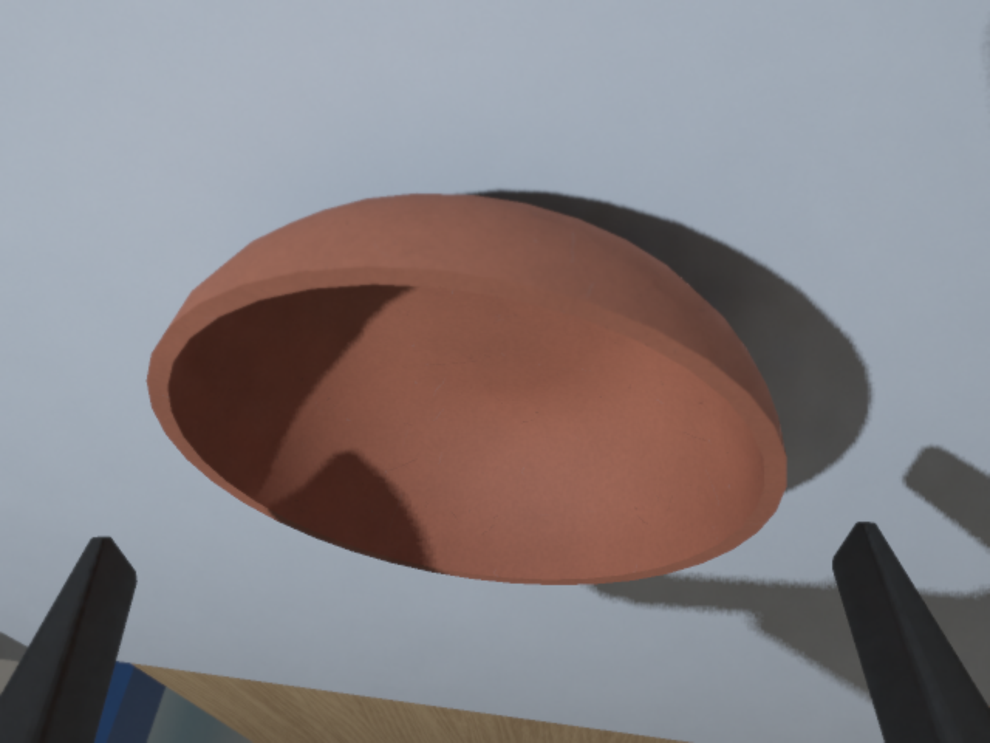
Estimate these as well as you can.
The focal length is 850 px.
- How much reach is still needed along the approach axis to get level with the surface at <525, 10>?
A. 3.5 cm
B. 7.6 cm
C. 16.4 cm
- A
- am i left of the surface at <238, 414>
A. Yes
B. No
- B
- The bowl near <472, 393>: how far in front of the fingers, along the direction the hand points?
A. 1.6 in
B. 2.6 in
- A
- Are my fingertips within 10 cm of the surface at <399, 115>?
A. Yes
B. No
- A
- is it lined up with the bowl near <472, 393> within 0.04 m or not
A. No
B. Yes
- B
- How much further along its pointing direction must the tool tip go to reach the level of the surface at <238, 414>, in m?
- 0.029 m
